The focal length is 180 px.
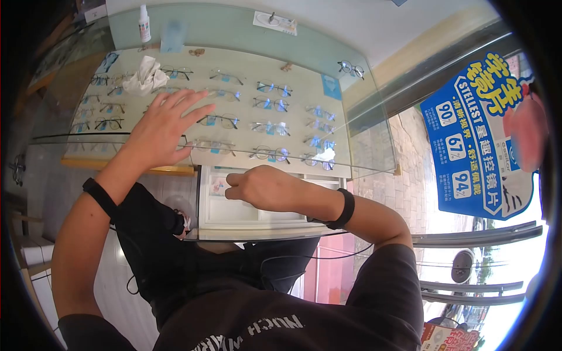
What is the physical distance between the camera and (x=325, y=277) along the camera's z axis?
4.255 ft

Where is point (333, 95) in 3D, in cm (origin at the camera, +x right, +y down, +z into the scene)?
(24.5, -39.0, 73.2)

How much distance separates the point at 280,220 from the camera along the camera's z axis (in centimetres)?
56.6

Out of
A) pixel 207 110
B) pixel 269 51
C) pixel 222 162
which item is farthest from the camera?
pixel 269 51

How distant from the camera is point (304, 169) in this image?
622 millimetres

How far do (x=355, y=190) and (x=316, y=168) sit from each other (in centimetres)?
160.1

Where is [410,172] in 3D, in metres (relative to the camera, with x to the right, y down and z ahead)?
(2.385, -0.137, 2.647)

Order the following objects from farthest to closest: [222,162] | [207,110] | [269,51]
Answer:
[269,51] → [222,162] → [207,110]

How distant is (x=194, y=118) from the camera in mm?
266

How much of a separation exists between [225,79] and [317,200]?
52.5 cm

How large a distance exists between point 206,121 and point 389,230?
0.562 meters

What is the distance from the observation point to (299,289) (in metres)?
1.201

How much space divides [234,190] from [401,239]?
0.348 m

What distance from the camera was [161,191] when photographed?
96.6 cm

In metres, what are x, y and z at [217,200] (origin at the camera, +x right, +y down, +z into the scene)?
(-0.186, 0.060, 0.517)

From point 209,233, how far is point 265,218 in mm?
183

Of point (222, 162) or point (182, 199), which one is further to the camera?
point (182, 199)

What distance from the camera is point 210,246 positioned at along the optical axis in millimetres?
532

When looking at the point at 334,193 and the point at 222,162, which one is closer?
the point at 334,193

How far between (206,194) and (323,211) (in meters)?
0.343

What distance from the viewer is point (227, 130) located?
522 millimetres

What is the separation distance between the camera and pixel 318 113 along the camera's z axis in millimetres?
676
